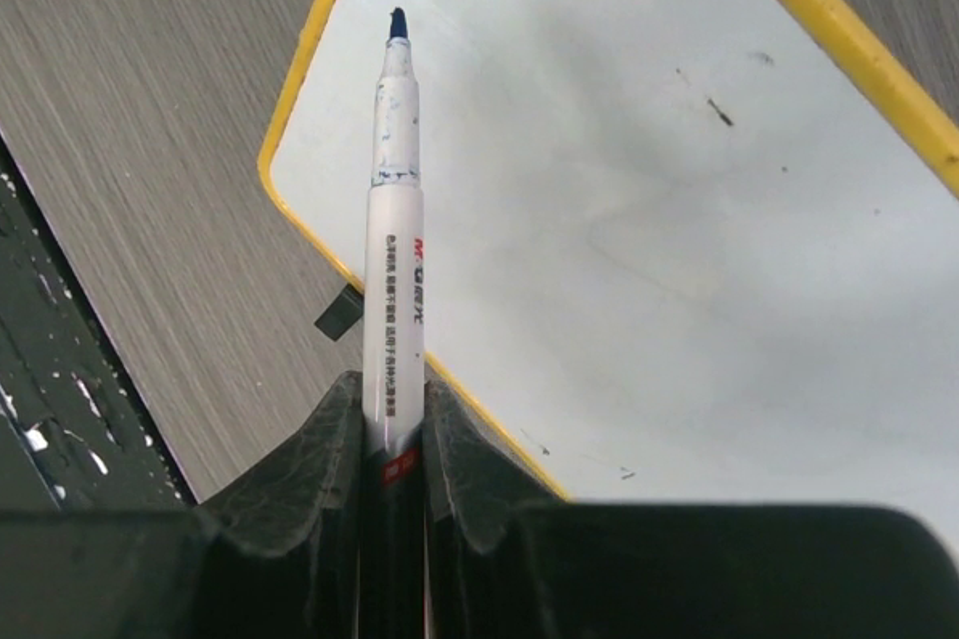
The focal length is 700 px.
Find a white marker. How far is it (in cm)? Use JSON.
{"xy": [394, 248], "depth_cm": 11.8}
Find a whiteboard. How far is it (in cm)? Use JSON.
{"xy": [734, 317], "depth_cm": 17.9}
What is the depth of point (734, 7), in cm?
12.8
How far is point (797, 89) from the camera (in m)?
0.13
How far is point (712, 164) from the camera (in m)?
0.15
